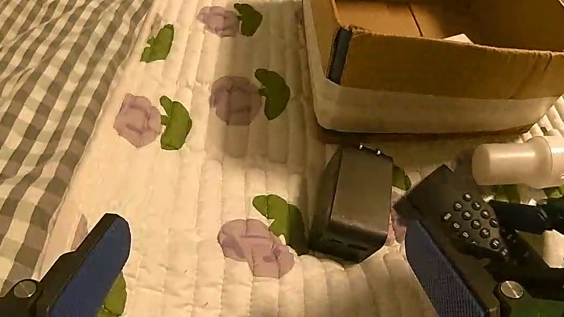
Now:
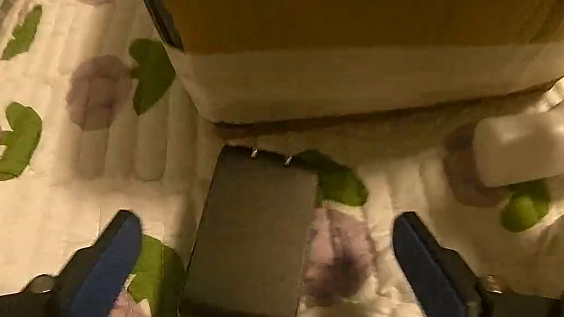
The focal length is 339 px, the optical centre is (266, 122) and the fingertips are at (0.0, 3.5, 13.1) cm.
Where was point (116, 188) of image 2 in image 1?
[255, 165]
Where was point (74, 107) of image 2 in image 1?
[218, 108]
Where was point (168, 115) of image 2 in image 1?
[289, 123]
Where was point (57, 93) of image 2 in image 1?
[199, 96]
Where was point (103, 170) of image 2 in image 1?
[246, 152]
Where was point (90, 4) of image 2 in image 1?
[216, 34]
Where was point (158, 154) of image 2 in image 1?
[283, 147]
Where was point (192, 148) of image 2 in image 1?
[304, 146]
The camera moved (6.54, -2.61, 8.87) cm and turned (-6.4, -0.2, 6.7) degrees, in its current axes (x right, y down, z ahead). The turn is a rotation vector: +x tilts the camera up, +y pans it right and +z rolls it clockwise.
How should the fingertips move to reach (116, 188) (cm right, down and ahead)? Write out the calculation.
In image 1: (255, 165)
Lens distortion: too large to triangulate
Depth by eye ≈ 14.2 cm
Right of the camera ≈ -6.9 cm
Down from the camera ≈ 3.0 cm
From the fingertips = (right, down, depth) − fingertips = (-6.9, 3.0, 14.2) − (0.0, 3.5, 13.1) = (-6.9, -0.5, 1.1) cm
Between the fingers? no
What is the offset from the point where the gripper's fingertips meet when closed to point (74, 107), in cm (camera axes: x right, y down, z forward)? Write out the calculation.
In image 1: (218, 108)
Lens distortion: too large to triangulate
Depth by eye ≈ 16.1 cm
Right of the camera ≈ -10.3 cm
Down from the camera ≈ -0.8 cm
From the fingertips = (right, down, depth) − fingertips = (-10.3, -0.8, 16.1) − (0.0, 3.5, 13.1) = (-10.3, -4.3, 3.0) cm
Between the fingers? no
